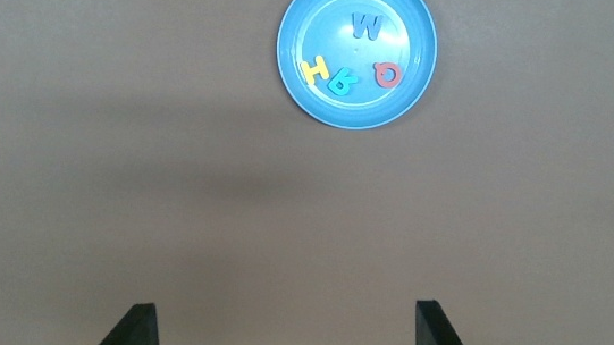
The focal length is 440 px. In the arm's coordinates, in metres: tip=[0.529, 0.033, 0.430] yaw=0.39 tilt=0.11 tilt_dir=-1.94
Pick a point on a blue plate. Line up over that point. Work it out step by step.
Blue plate: at (355, 44)
Going straight down, the gripper lands at: (330, 129)
Error right in the image ≈ 0.034 m
Error up in the image ≈ 0.111 m
Image right, in the arm's axes = (cos(yaw), sin(yaw)) = (cos(0.39), sin(0.39)) = (0.925, 0.380)
Image up, in the arm's axes = (-sin(yaw), cos(yaw)) = (-0.380, 0.925)
Move = error right × image right + error up × image up = 0.034 × (0.925, 0.380) + 0.111 × (-0.380, 0.925) = (-0.011, 0.116) m
New position = tip + move = (0.529, 0.033) + (-0.011, 0.116) = (0.518, 0.149) m
Length of the move = √((-0.011)² + 0.116²) = 0.117 m
Lined up before the move (within 0.02 m)? 0.117 ≥ 0.02, so no
